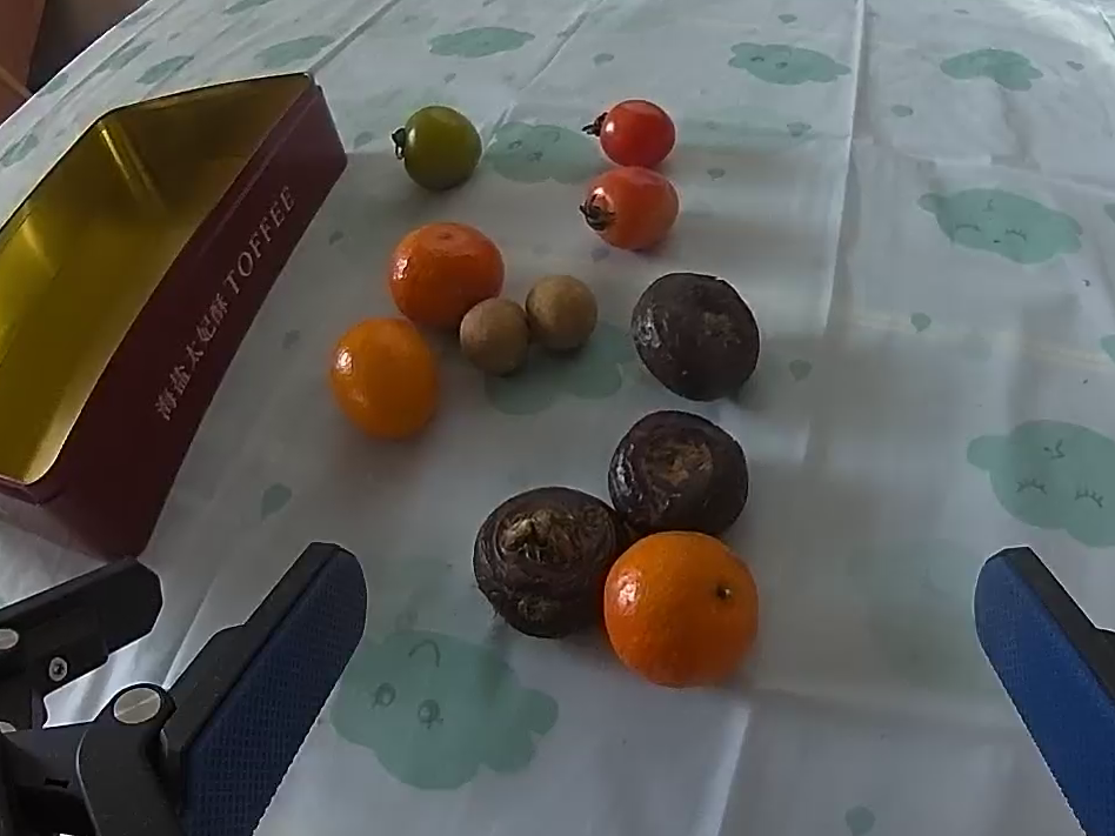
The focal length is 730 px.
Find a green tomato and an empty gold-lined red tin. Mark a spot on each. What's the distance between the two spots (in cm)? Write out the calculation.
Green tomato: pixel (442, 145), depth: about 29.5 cm
Empty gold-lined red tin: pixel (78, 295), depth: about 28.9 cm
Difference across the image: about 22.2 cm
Depth difference = 29.5 - 28.9 = 0.6 cm
Total distance = sqrt(difference across the image^2 + depth difference^2) = sqrt(22.2^2 + 0.6^2) = 22.2 cm
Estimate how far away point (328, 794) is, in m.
0.15
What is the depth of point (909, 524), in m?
0.20
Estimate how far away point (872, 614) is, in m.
0.18
